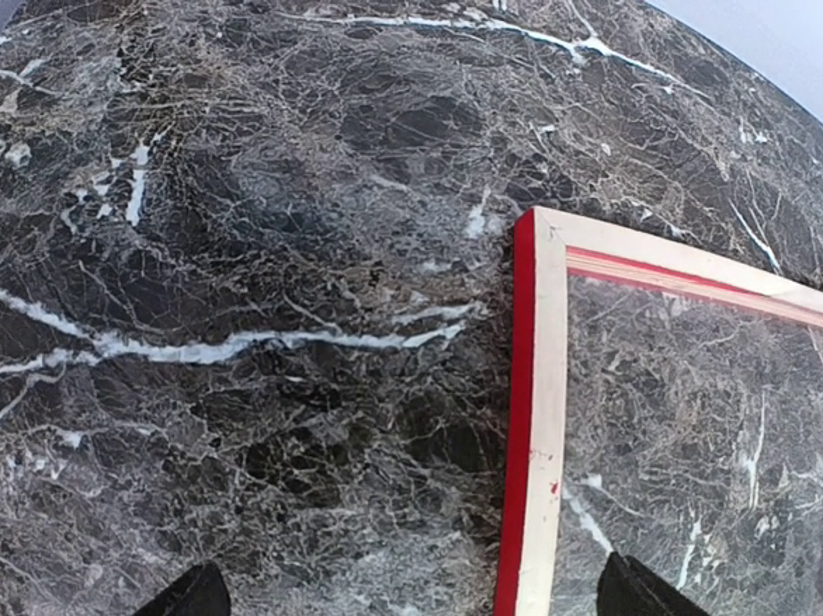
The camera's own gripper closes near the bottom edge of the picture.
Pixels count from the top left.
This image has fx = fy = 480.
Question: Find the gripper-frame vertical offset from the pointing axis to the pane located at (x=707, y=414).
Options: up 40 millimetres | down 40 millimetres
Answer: down 40 millimetres

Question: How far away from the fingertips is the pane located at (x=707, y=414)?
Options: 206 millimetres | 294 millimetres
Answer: 206 millimetres

